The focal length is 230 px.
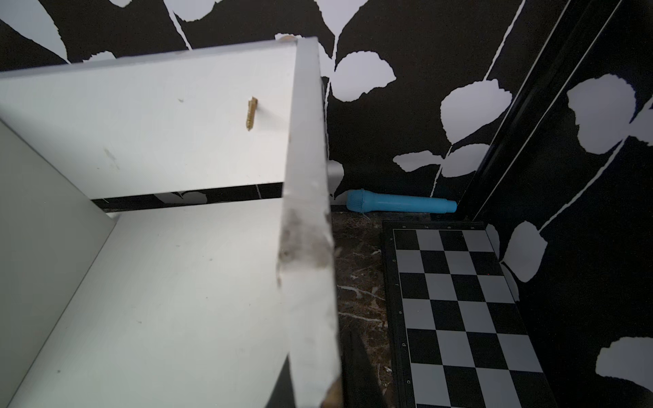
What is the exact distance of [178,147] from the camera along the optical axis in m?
0.156

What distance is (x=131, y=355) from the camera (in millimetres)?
147

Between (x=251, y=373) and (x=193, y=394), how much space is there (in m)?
0.033

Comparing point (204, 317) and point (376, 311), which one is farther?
point (376, 311)

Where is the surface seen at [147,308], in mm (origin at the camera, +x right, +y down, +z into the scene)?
(-125, 66, 162)

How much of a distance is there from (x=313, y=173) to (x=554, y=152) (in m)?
0.389

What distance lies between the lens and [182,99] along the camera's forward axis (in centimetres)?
13.1

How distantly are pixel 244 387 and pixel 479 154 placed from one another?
0.453 meters

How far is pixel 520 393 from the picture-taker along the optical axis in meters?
0.272

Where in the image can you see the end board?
[307, 212]

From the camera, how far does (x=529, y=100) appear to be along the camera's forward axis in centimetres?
30.0

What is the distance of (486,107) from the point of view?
337 millimetres

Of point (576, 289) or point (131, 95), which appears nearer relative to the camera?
point (131, 95)

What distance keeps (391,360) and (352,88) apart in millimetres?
372

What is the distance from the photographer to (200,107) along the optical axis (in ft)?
0.444

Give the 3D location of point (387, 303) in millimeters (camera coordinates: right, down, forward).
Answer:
(103, 141, 367)

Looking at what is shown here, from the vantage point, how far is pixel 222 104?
135 mm

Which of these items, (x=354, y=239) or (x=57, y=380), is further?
(x=354, y=239)
